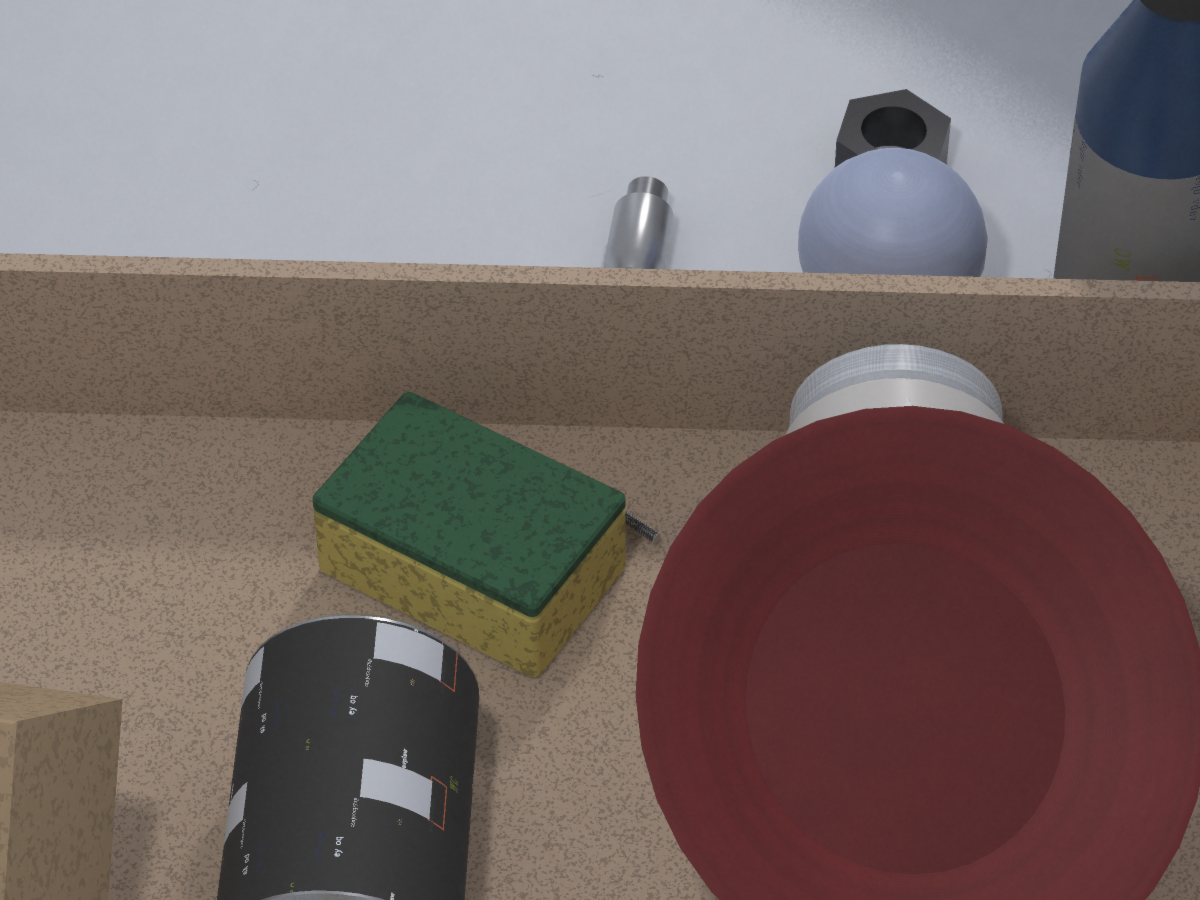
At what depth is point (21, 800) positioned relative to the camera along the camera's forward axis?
100.5 centimetres

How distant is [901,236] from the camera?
48.58 inches

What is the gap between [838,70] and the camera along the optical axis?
4.506 ft

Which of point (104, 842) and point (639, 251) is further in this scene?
point (639, 251)

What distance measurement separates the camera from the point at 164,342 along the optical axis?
122.7cm

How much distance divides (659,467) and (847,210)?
110 mm

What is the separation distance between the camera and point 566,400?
1.242m

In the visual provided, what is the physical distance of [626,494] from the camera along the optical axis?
1232 millimetres

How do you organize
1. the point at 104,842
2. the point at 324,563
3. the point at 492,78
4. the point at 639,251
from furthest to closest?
the point at 492,78, the point at 639,251, the point at 324,563, the point at 104,842

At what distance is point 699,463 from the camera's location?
48.85 inches

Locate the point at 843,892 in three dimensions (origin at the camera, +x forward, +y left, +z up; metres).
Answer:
(1.078, -0.073, -0.133)

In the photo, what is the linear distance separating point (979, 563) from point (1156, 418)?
151 mm

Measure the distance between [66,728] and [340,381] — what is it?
0.806ft

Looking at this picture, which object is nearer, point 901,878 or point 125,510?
point 901,878

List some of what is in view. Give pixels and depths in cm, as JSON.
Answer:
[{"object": "ball", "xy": [893, 219], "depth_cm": 123.4}, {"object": "sponge", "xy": [470, 533], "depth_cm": 117.1}]

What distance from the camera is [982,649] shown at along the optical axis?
111.0 cm

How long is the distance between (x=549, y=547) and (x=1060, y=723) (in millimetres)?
177

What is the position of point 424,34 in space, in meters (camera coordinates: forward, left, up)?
(1.387, 0.068, 0.161)
